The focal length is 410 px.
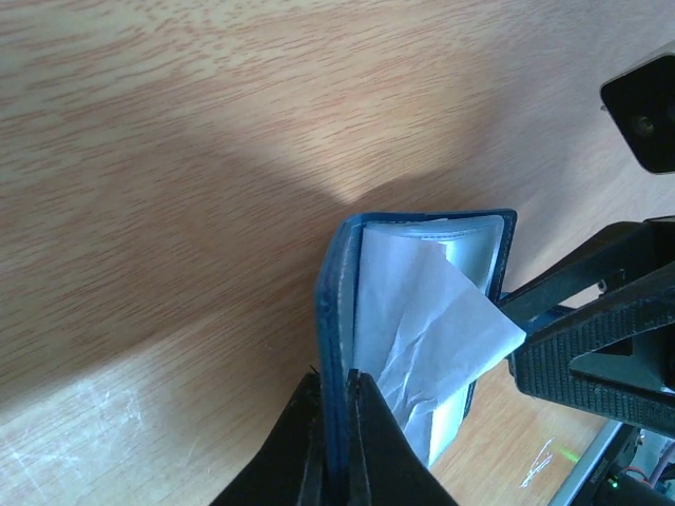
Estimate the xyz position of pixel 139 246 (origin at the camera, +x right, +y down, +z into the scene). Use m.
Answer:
(-0.043, -0.001, 0.090)

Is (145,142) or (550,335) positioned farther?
(550,335)

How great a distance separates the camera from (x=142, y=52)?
8.2 cm

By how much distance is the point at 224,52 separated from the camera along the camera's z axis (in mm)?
91

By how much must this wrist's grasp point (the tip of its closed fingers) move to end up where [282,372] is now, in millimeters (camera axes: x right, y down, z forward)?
(-16, 3, 30)

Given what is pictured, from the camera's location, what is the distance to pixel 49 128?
7.5cm

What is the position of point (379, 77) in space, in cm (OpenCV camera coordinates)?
(1.3, -5.0, 12.0)

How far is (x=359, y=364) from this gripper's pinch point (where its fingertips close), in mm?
23

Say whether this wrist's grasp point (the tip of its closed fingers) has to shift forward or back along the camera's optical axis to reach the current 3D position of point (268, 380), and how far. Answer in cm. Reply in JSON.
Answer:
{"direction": "forward", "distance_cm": 2.7}

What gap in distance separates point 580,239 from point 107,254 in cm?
25.2

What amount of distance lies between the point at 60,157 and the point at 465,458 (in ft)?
0.751

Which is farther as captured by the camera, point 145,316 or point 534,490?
point 534,490

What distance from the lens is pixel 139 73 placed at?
0.082m

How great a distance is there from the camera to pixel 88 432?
0.307ft

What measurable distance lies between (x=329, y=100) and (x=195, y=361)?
0.254ft

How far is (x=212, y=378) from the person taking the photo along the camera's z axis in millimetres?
111

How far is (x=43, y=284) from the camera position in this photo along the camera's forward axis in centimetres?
8.1

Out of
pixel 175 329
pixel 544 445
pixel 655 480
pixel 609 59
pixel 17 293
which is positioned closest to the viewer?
pixel 17 293

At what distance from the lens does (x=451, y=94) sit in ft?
0.464

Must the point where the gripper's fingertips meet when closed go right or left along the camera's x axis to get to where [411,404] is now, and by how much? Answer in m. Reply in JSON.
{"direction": "right", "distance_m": 0.021}

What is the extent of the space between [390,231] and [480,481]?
201 mm

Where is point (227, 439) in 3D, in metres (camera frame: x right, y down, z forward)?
(-0.031, 0.055, 0.119)

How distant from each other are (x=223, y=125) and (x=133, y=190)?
2.5 cm

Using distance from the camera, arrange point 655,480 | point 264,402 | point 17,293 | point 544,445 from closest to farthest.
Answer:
point 17,293, point 264,402, point 544,445, point 655,480

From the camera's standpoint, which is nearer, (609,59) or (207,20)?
(207,20)

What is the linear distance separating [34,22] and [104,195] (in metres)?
0.031

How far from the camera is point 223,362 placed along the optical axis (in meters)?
0.111
